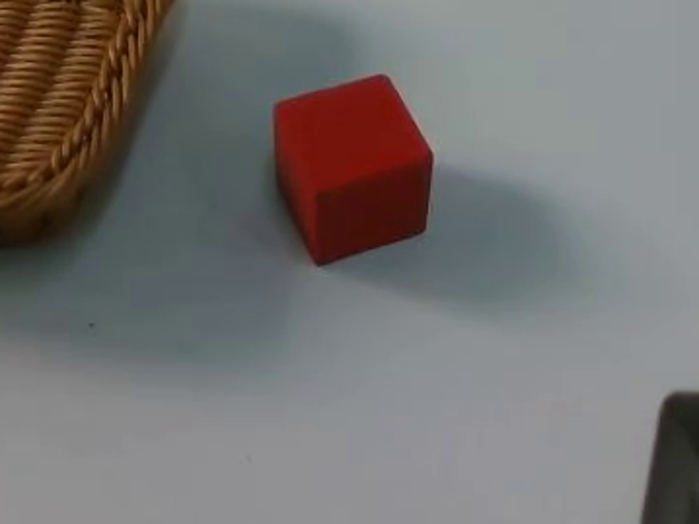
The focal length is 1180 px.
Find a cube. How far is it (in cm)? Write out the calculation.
Location: (351, 170)
Edges: (329, 87), (379, 245)
Size in the image = sqrt((379 - 329)^2 + (245 - 87)^2) = 166 px
True size: about 6.7 cm
Distance from the camera = focal length * true size / size in the image = 1180 * 6.7 / 166 = 47.6 cm
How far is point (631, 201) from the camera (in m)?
0.496
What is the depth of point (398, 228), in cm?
47.7
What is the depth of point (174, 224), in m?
0.495
